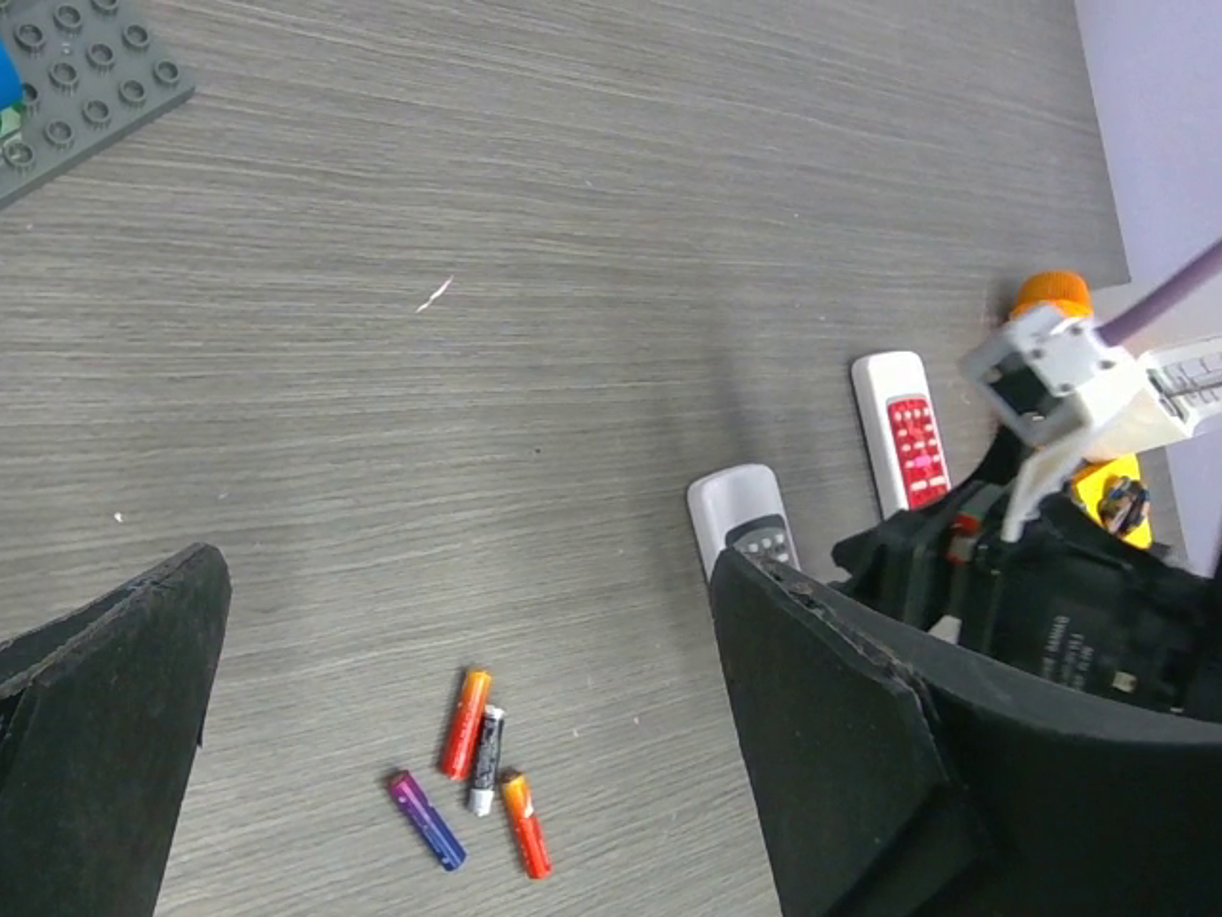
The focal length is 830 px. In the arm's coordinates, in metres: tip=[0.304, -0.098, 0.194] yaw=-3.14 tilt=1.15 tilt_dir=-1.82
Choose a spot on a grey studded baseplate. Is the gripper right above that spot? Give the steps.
Grey studded baseplate: pixel (102, 77)
Spot straight below the gripper: (249, 602)
Gap right in the image ≈ -0.069 m
Gap up in the image ≈ 0.188 m
Image right, in the arm's axes = (cos(yaw), sin(yaw)) = (cos(-3.14), sin(-3.14)) = (-1.000, -0.002)
Image up, in the arm's axes = (-sin(yaw), cos(yaw)) = (0.002, -1.000)
Move = gap right × image right + gap up × image up = -0.069 × (-1.000, -0.002) + 0.188 × (0.002, -1.000) = (0.069, -0.188) m
Goal = tip + move = (0.304, -0.098) + (0.069, -0.188) = (0.373, -0.286) m
Distance to move = √(0.069² + (-0.188)²) = 0.200 m
Lined up (within 0.02 m)? 0.200 ≥ 0.02, so no
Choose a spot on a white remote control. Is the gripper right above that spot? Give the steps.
White remote control: pixel (737, 507)
Spot straight below the gripper: (249, 602)
Gap right in the image ≈ 0.244 m
Gap up in the image ≈ 0.054 m
Image right, in the arm's axes = (cos(yaw), sin(yaw)) = (cos(-3.14), sin(-3.14)) = (-1.000, -0.002)
Image up, in the arm's axes = (-sin(yaw), cos(yaw)) = (0.002, -1.000)
Move = gap right × image right + gap up × image up = 0.244 × (-1.000, -0.002) + 0.054 × (0.002, -1.000) = (-0.244, -0.054) m
Goal = tip + move = (0.304, -0.098) + (-0.244, -0.054) = (0.060, -0.152) m
Distance to move = √((-0.244)² + (-0.054)²) = 0.250 m
Lined up (within 0.02 m)? 0.250 ≥ 0.02, so no
